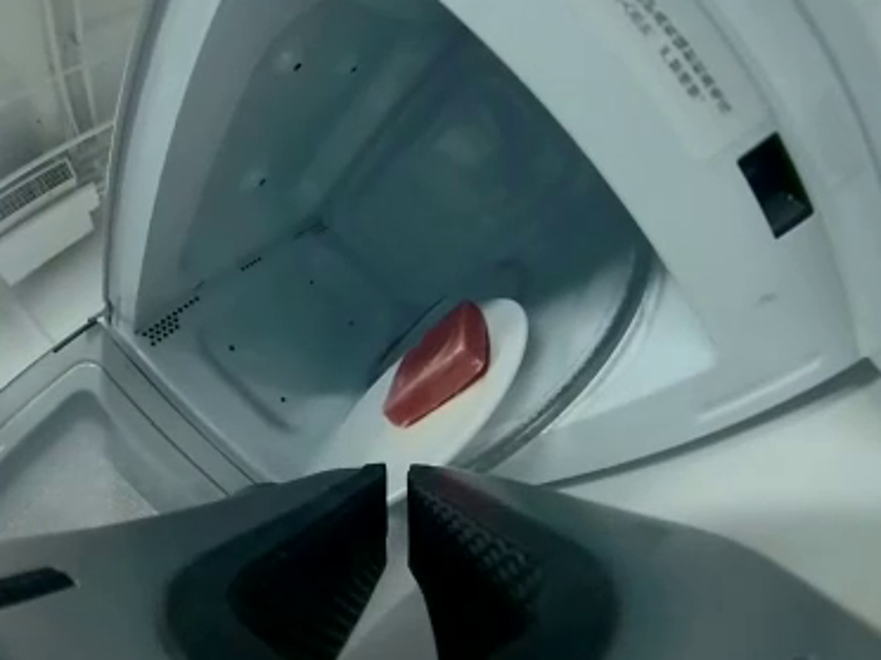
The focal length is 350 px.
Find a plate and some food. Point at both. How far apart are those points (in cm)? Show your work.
Plate: pixel (510, 348), depth ≈ 15.0 cm
Food: pixel (439, 367), depth ≈ 16.5 cm
Gap across the image ≈ 3.1 cm
Depth gap = 16.5 − 15.0 = 1.5 cm
Total distance = √(gap across the image² + depth gap²) = √(3.1² + 1.5²) = 3.4 cm
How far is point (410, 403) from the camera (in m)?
0.174
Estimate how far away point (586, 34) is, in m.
0.057
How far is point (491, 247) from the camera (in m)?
0.352
